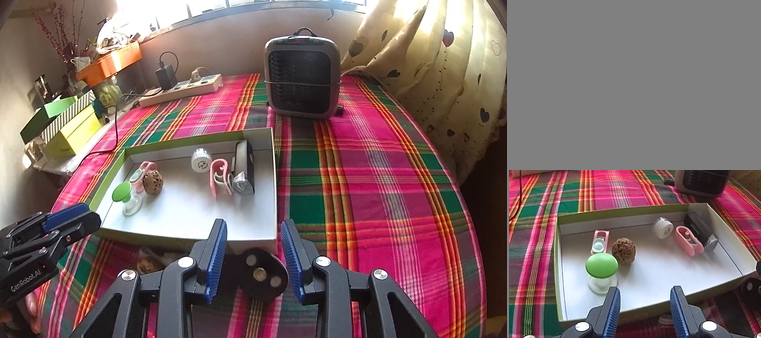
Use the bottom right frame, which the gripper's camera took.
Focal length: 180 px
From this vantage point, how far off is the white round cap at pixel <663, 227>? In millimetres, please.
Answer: Maybe 247mm.
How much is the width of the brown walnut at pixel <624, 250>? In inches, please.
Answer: I'd put it at 1.1in.
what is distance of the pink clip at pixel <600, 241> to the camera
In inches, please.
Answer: Around 8.5in.
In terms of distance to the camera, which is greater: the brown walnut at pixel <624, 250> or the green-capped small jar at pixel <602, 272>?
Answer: The brown walnut, by depth.
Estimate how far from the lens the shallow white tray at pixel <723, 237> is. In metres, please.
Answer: The shallow white tray at pixel <723, 237> sits about 0.269m away.
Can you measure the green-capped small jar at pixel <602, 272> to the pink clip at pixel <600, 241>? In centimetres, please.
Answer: Straight line: 5.2cm.
